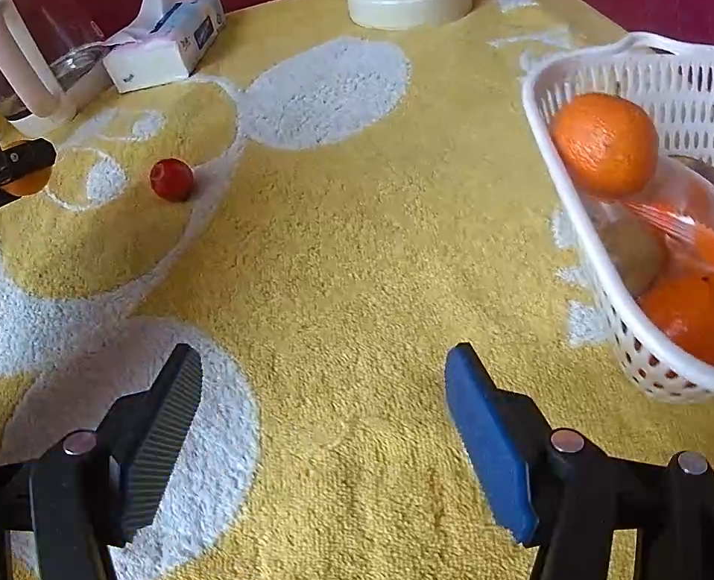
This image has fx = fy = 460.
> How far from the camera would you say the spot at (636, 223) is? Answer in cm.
13.2
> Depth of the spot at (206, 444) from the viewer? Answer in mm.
173
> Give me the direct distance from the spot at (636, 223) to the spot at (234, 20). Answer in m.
0.484
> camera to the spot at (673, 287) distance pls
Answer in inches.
4.8
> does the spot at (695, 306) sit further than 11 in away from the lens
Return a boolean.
False
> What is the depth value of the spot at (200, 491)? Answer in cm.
16.1
